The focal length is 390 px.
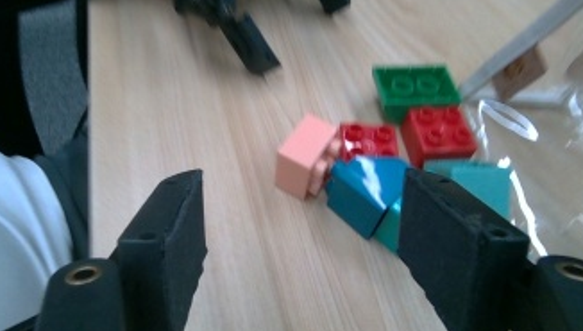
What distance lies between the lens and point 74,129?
98.2 cm

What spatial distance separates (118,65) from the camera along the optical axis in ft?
0.861

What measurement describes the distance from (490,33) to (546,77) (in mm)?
56

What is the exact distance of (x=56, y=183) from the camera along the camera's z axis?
27.3 centimetres

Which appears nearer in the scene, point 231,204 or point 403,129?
point 231,204

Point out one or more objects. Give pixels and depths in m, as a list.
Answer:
- pink brick (306, 154): 0.193 m
- blue brick (362, 190): 0.185 m
- teal brick (483, 179): 0.201 m

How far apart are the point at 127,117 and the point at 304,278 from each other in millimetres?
145

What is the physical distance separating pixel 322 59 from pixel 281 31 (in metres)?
0.043

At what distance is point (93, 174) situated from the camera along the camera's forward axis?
0.211 m

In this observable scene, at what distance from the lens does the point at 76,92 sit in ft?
3.466

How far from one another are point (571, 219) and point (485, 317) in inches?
7.47

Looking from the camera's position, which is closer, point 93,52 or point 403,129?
point 403,129

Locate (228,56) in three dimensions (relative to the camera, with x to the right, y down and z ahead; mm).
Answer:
(-46, -78, 276)

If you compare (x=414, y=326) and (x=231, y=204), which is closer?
(x=414, y=326)

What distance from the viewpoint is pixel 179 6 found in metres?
0.224

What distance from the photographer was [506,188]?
201 millimetres

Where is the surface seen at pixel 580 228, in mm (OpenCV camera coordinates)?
(157, 34, 220)

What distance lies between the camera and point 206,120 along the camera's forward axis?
0.791 feet
